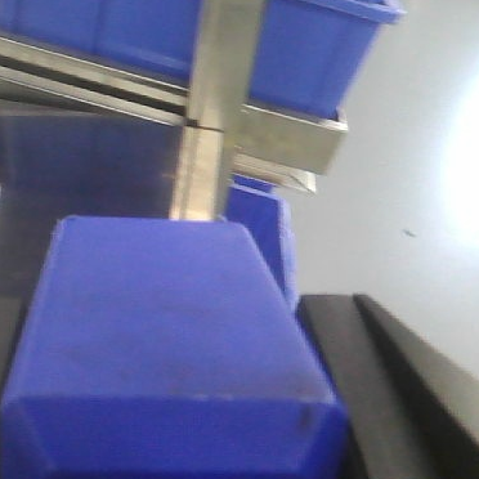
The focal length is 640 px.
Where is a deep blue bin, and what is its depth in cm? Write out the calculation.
Pixel: (166, 375)
Edges: (16, 357), (314, 357)
Size in pixels = 314 - 16 = 298 px
Physical size: about 3.9 cm
Distance from the camera = focal length * physical size / size in pixels = 640 * 3.9 / 298 = 8.4 cm
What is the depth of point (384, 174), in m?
2.263
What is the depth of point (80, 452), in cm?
7.2
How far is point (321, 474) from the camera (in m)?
0.074
